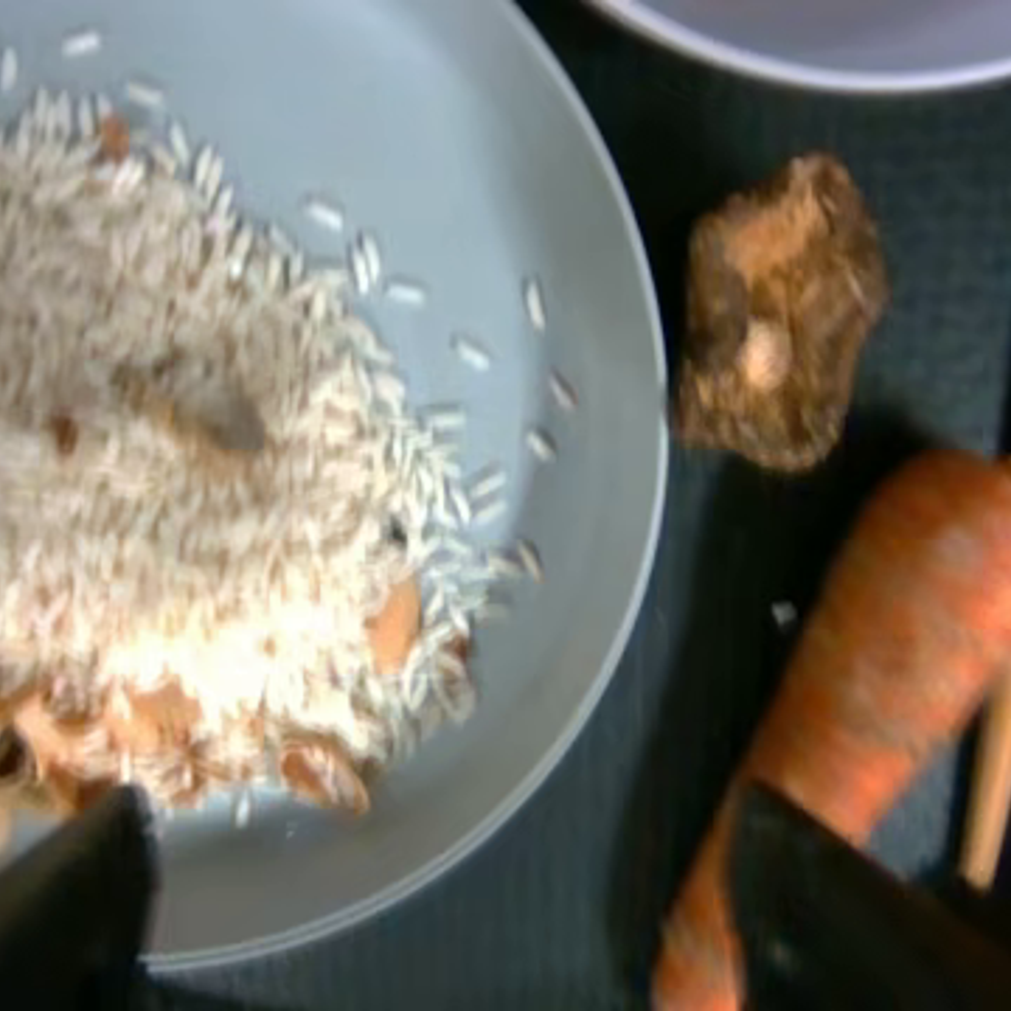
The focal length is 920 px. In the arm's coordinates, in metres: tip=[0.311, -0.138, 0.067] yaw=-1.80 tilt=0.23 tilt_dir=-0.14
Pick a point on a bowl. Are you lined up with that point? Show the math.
Bowl: pixel (989, 54)
Where the gripper would land: (448, 608)
Offset right in the picture ≈ 0.061 m
Offset up in the picture ≈ 0.082 m
Picture right, in the arm's axes = (cos(yaw), sin(yaw)) = (cos(-1.80), sin(-1.80)) = (-0.227, -0.974)
Picture up, in the arm's axes = (-sin(yaw), cos(yaw)) = (0.974, -0.227)
Move = offset right · picture right + offset up · picture up = 0.061 · (-0.227, -0.974) + 0.082 · (0.974, -0.227) = (0.066, -0.078) m
Target = tip + move = (0.311, -0.138) + (0.066, -0.078) = (0.377, -0.216) m
Length of the move = √(0.066² + (-0.078)²) = 0.102 m
Lined up (within 0.02 m)? 0.102 ≥ 0.02, so no
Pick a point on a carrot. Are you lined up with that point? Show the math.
Carrot: pixel (945, 585)
Where the gripper would land: (448, 608)
Offset right in the picture ≈ 0.075 m
Offset up in the picture ≈ 0.013 m
Picture right, in the arm's axes = (cos(yaw), sin(yaw)) = (cos(-1.80), sin(-1.80)) = (-0.227, -0.974)
Picture up, in the arm's axes = (-sin(yaw), cos(yaw)) = (0.974, -0.227)
Move = offset right · picture right + offset up · picture up = 0.075 · (-0.227, -0.974) + 0.013 · (0.974, -0.227) = (-0.004, -0.076) m
Target = tip + move = (0.311, -0.138) + (-0.004, -0.076) = (0.307, -0.214) m
Length of the move = √((-0.004)² + (-0.076)²) = 0.076 m
Lined up (within 0.02 m)? 0.076 ≥ 0.02, so no
